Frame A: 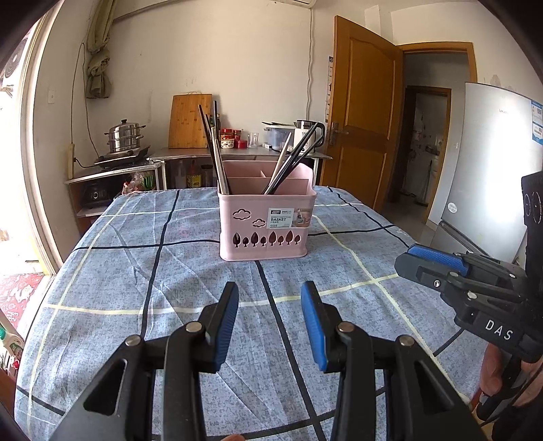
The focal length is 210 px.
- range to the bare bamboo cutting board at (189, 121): 130 centimetres
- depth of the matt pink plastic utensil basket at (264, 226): 31 centimetres
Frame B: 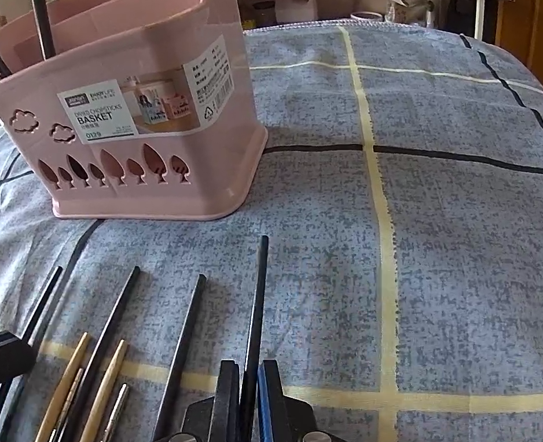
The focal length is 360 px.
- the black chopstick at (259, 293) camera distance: 15 centimetres
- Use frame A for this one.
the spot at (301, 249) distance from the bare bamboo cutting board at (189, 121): 143 centimetres
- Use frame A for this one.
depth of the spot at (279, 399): 14 centimetres
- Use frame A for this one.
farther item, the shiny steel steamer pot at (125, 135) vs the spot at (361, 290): The shiny steel steamer pot at (125, 135)
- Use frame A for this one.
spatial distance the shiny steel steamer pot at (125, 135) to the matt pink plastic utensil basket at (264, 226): 129 centimetres
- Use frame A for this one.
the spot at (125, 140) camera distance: 101 centimetres
